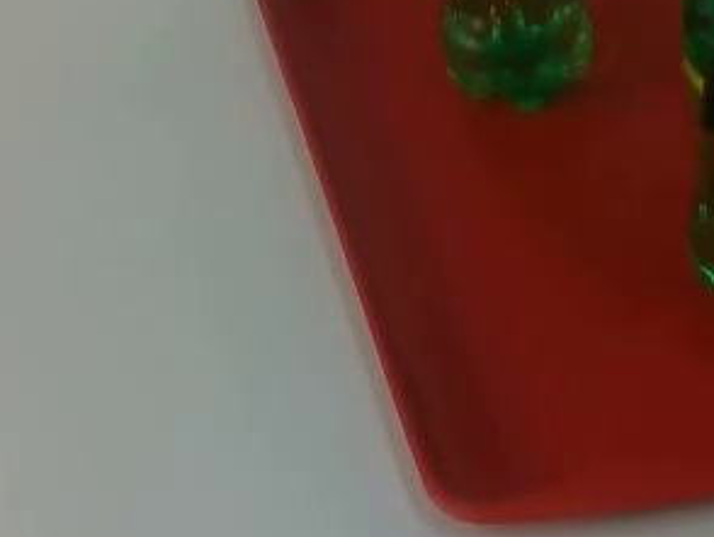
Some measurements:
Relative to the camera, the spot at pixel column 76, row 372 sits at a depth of 546 mm.
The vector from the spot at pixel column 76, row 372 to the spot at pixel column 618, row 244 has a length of 201 mm.
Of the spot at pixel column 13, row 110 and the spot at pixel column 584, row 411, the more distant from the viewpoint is the spot at pixel column 13, row 110.
